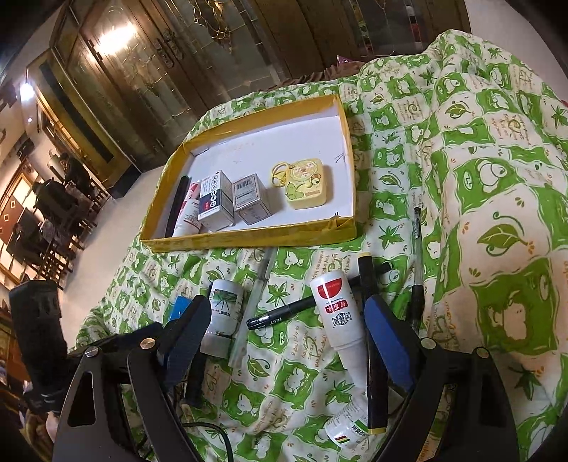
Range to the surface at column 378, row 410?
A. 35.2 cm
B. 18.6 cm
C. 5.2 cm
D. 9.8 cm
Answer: D.
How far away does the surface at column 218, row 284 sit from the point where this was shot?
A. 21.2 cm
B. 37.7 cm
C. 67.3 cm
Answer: A.
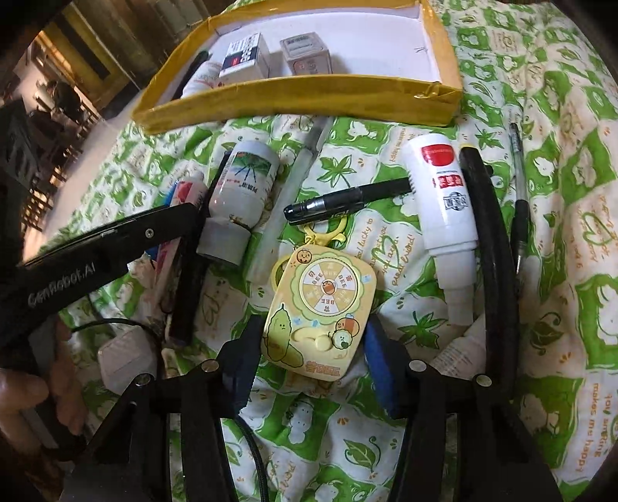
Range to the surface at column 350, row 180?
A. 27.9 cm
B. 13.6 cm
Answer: B.
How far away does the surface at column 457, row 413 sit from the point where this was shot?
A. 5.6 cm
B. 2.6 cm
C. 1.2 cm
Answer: A.
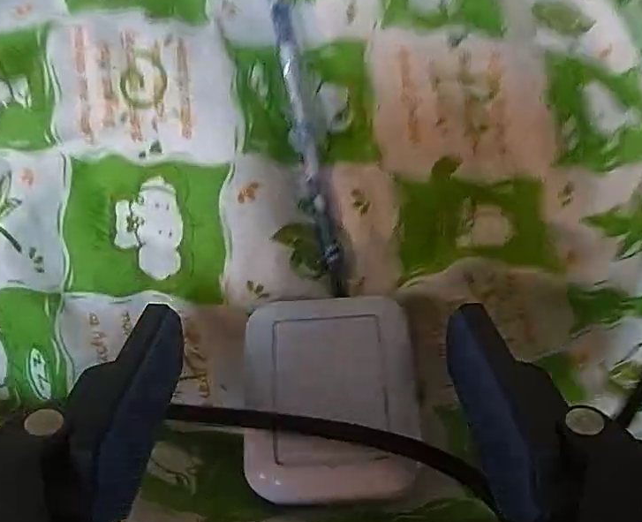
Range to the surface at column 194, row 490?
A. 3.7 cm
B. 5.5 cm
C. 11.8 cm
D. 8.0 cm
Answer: C.
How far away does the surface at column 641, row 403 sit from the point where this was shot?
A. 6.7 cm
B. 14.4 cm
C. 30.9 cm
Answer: B.
